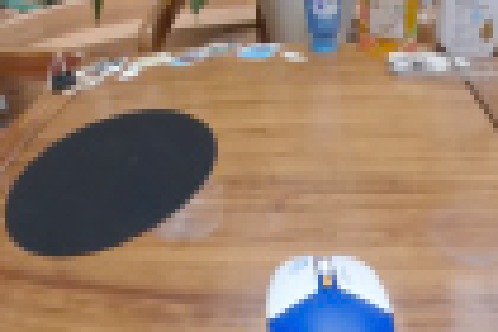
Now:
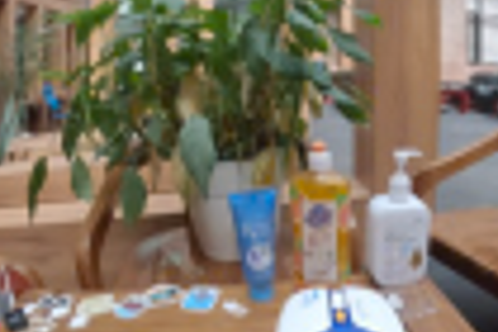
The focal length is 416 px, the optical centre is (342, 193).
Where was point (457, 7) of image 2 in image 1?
out of view
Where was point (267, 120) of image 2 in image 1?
out of view
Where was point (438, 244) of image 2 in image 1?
out of view
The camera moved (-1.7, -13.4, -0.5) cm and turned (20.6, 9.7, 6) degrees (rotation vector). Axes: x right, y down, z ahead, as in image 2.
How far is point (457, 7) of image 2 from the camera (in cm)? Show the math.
Match in image 1: out of view, so can't triangulate
Estimated depth ≈ 718.7 cm
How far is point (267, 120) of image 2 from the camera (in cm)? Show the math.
Match in image 1: out of view, so can't triangulate
Estimated depth ≈ 96.8 cm
